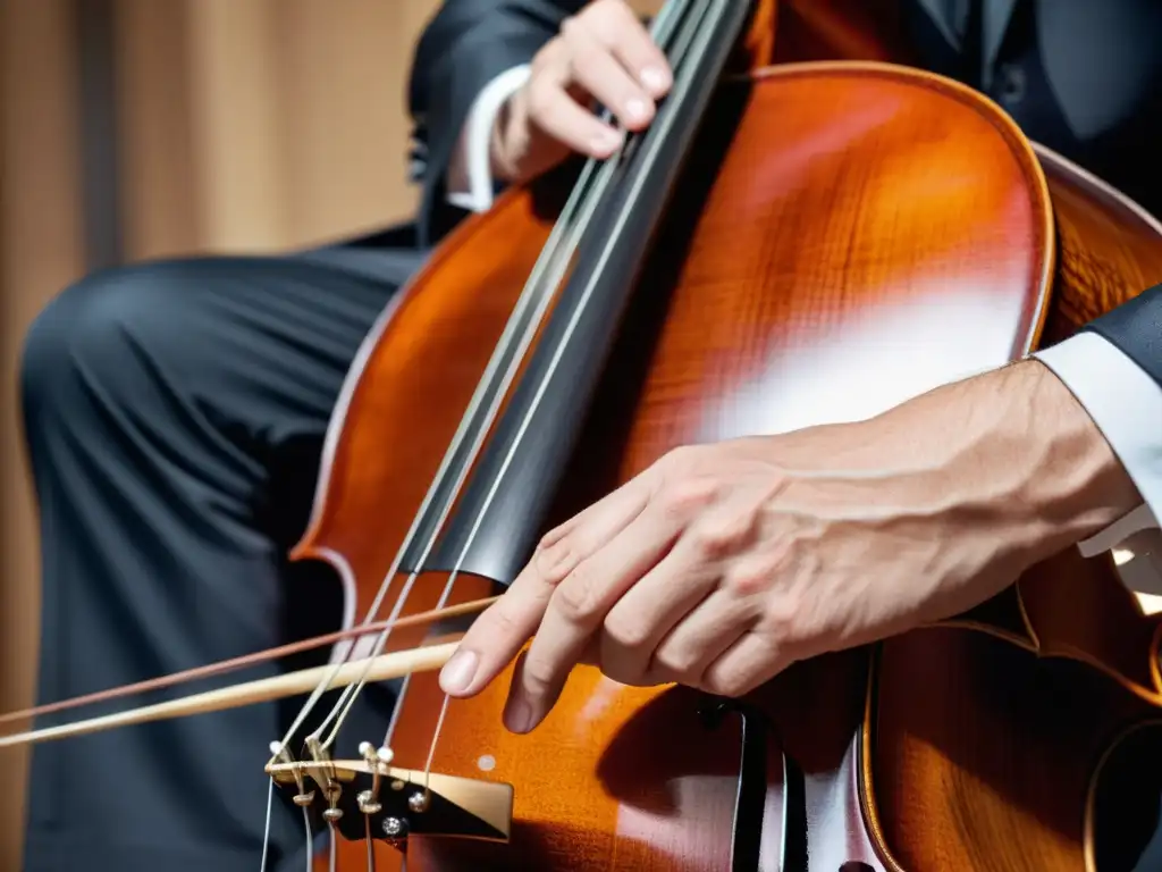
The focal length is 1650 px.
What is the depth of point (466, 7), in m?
0.881
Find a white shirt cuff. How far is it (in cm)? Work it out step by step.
Location: (480, 143)
Edge pixels: (461, 207), (505, 69)
Apparent size = √((505 - 461)² + (207 - 69)²) = 145 px
Real size ≈ 7.5 cm
Distance from the camera = focal length · real size / apparent size = 1650 · 7.5 / 145 = 85.3 cm
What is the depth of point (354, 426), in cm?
65.0
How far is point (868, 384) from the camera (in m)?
0.522
